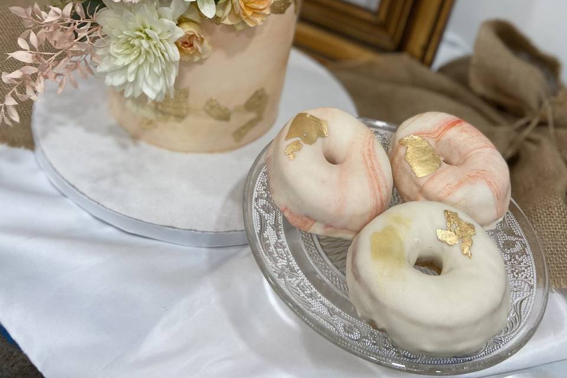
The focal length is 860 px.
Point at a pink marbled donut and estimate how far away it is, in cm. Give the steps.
Pixel: (329, 173)
Edge pixels: (287, 123), (367, 222)
Size in pixels = √((367 − 287)² + (222 − 123)²) = 127 px
Physical size ≈ 7.6 cm
Depth = focal length × physical size / size in pixels = 860 × 7.6 / 127 = 51.5 cm
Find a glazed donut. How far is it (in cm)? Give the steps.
Pixel: (422, 294)
Edge pixels: (360, 231), (502, 328)
Size in pixels = √((502 − 360)² + (328 − 231)²) = 172 px
Physical size ≈ 9.6 cm
Depth = focal length × physical size / size in pixels = 860 × 9.6 / 172 = 48.0 cm
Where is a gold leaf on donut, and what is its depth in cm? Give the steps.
Pixel: (457, 233)
Edge pixels: (443, 211), (472, 257)
Size in pixels = √((472 − 443)² + (257 − 211)²) = 54 px
Physical size ≈ 3.1 cm
Depth = focal length × physical size / size in pixels = 860 × 3.1 / 54 = 49.4 cm
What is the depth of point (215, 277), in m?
0.582
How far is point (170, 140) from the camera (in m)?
0.633
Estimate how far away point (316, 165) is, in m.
0.509
